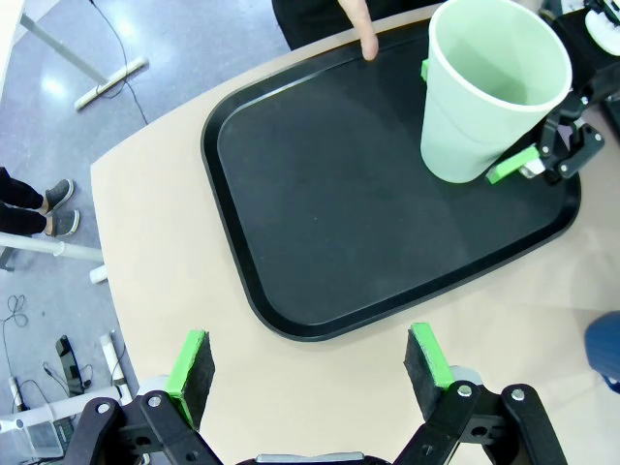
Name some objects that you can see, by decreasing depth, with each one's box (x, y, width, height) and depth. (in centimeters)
gray shoe: [45, 179, 30, 33]; 143.4 cm
gray shoe: [49, 210, 31, 27]; 142.1 cm
black tray: [202, 22, 378, 319]; 31.8 cm

